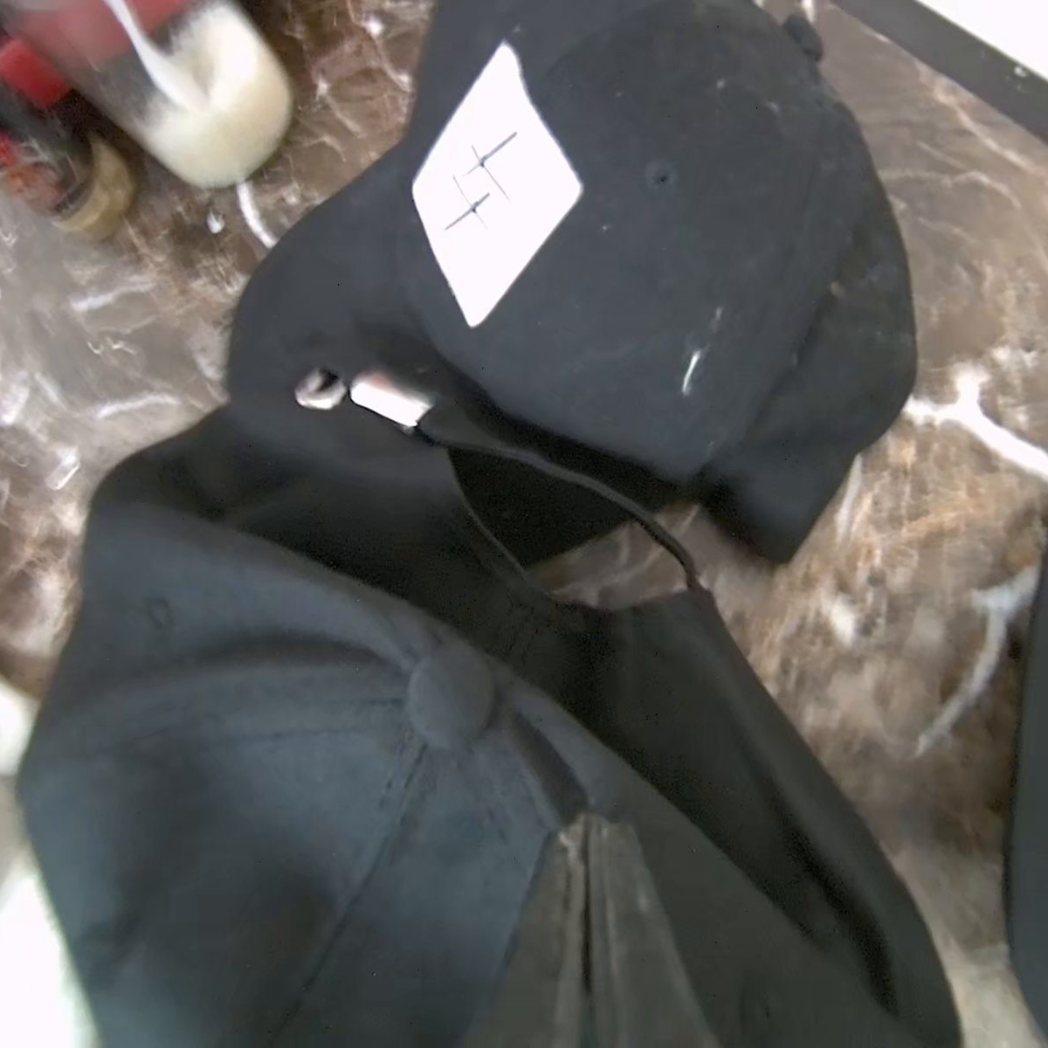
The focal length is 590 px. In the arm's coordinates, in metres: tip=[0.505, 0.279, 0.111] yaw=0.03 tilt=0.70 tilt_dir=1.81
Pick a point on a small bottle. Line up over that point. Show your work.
Small bottle: pixel (178, 71)
Going straight down, the gripper lands at: (590, 855)
Gap right in the image ≈ -0.169 m
Gap up in the image ≈ 0.232 m
Image right, in the arm's axes = (cos(yaw), sin(yaw)) = (cos(0.03), sin(0.03)) = (1.000, 0.030)
Image up, in the arm's axes = (-sin(yaw), cos(yaw)) = (-0.030, 1.000)
Move = gap right * image right + gap up * image up = -0.169 * (1.000, 0.030) + 0.232 * (-0.030, 1.000) = (-0.176, 0.227) m
Target = tip + move = (0.505, 0.279) + (-0.176, 0.227) = (0.329, 0.506) m
Distance to move = sqrt((-0.176)^2 + 0.227^2) = 0.287 m
Lined up already (within 0.02 m)? 0.287 >= 0.02, so no
